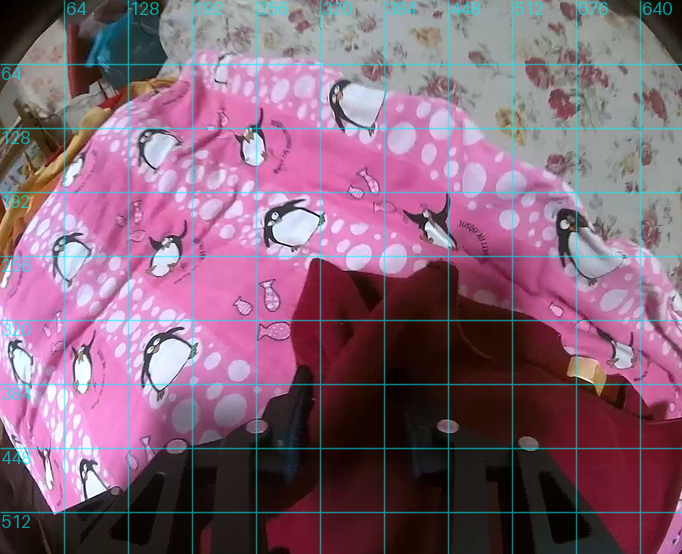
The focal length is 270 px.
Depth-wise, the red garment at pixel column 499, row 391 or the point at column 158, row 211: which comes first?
The red garment at pixel column 499, row 391.
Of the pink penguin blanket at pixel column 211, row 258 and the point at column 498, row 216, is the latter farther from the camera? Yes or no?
No.
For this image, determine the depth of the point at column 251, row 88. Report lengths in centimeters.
21.2 cm.
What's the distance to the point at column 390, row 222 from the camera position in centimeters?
20.7 cm.
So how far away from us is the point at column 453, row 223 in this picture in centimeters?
18.1 cm.
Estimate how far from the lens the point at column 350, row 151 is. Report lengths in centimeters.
19.6 cm.
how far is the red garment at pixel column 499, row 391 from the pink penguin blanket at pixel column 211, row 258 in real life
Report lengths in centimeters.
22.7 cm.
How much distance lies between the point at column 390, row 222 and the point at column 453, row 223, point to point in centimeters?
4.9 cm.
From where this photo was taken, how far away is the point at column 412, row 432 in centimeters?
7.0 cm.
